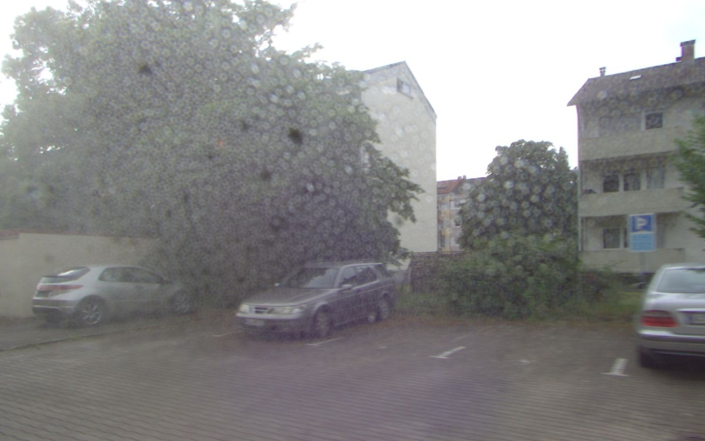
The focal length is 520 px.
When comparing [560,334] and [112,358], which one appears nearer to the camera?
[112,358]

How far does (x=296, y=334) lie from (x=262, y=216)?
716 centimetres

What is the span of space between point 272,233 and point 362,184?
120 inches

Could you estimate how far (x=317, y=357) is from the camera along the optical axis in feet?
27.3

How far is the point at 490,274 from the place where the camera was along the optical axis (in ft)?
42.6

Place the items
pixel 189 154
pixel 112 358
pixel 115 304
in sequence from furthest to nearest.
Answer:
pixel 189 154 → pixel 115 304 → pixel 112 358

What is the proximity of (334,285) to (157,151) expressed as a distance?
26.3 feet

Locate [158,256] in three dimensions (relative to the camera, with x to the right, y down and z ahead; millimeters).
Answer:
(-6569, 1163, 17701)

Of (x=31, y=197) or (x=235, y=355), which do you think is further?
(x=31, y=197)

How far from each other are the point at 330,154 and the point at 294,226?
2.29 m

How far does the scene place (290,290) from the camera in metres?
10.8

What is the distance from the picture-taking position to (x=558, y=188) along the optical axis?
5418 cm

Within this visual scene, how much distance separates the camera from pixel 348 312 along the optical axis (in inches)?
440

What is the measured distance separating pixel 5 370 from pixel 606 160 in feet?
88.9

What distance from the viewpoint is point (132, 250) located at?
1712 cm

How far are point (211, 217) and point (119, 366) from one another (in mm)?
8716

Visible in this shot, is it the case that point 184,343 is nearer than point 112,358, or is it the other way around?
point 112,358

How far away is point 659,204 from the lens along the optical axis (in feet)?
81.8

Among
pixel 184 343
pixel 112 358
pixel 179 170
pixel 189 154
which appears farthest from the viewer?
pixel 179 170

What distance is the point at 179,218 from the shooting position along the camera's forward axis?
52.9ft

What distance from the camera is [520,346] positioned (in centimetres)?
889

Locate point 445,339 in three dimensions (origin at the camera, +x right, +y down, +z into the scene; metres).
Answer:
(1.77, 2.18, 9.84)

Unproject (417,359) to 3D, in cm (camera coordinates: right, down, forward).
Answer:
(101, 206, 793)
